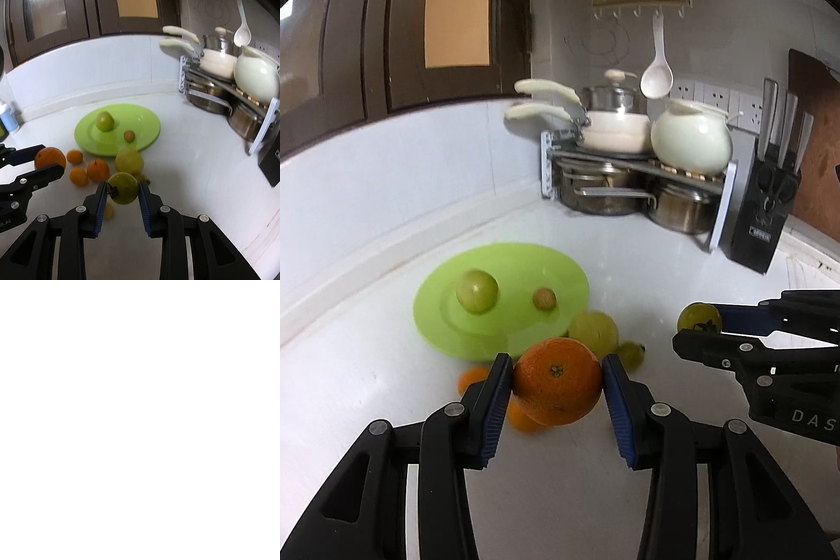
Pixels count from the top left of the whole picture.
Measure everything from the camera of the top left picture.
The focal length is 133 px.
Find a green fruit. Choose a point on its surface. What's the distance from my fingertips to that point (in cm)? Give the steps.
Where the fingertips would meet: pixel (123, 184), depth ≈ 12.9 cm
Green fruit: pixel (123, 191), depth ≈ 10.2 cm
Forward = object depth - fingertip depth = 10.2 - 12.9 = -2.7 cm
Right of the fingertips ≈ 0.0 cm
Down from the fingertips ≈ -0.2 cm
Total distance = √(forward² + right² + down²) = √((-2.7)² + 0.0² + (-0.2)²) = 2.7 cm
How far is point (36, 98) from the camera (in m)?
0.436
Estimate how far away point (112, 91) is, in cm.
47.9
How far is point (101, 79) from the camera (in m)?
0.451
